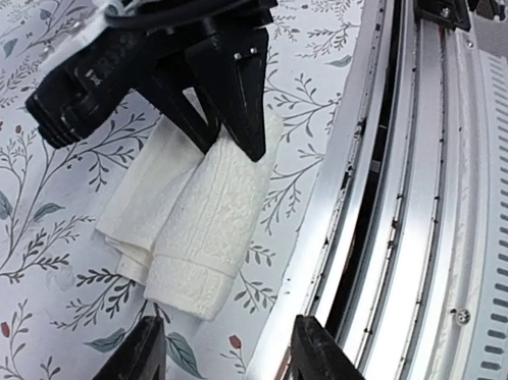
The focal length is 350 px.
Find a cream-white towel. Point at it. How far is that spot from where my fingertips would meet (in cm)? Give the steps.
Where the fingertips would meet: pixel (228, 331), depth ~ 9.4 cm
Cream-white towel: pixel (202, 245), depth ~ 16.7 cm
Forward = object depth - fingertip depth = 16.7 - 9.4 = 7.3 cm
Right of the fingertips ~ -1.3 cm
Down from the fingertips ~ -0.8 cm
Straight-line distance = sqrt(forward**2 + right**2 + down**2) = sqrt(7.3**2 + (-1.3)**2 + (-0.8)**2) = 7.5 cm
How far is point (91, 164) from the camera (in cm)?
24.7
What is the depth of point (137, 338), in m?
0.078
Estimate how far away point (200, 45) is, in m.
0.161
